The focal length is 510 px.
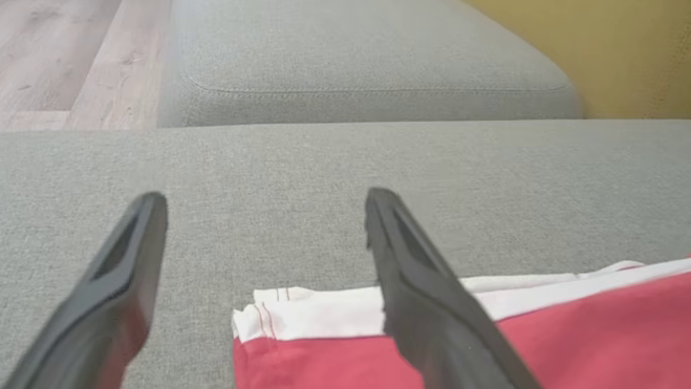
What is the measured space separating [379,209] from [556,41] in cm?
82.7

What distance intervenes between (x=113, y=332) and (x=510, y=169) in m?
0.377

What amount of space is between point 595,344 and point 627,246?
0.130 metres

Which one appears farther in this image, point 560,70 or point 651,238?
point 560,70

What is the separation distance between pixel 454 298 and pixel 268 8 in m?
0.758

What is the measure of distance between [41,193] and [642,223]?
0.404m

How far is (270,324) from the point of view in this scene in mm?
239

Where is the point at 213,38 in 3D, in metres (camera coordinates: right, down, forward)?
(-0.180, -0.215, 0.675)

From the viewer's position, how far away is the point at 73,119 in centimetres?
113.4

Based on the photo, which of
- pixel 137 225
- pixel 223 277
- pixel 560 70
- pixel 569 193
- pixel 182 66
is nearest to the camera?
pixel 137 225

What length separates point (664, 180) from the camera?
1.387ft

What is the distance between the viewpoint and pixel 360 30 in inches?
28.26

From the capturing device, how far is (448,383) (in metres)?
0.074

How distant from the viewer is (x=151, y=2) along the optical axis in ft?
6.528

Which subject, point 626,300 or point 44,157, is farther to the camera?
point 44,157

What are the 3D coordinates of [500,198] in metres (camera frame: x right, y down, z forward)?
(0.105, 0.002, 0.374)

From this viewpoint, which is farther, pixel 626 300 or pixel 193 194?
pixel 193 194

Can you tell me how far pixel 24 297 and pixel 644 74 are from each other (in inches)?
29.02

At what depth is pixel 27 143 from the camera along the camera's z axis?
15.39 inches

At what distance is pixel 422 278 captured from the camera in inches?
3.30

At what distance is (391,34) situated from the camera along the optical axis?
0.720 metres

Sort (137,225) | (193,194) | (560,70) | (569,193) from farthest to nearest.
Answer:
1. (560,70)
2. (569,193)
3. (193,194)
4. (137,225)

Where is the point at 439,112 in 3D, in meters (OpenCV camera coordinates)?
(0.115, -0.103, 0.659)
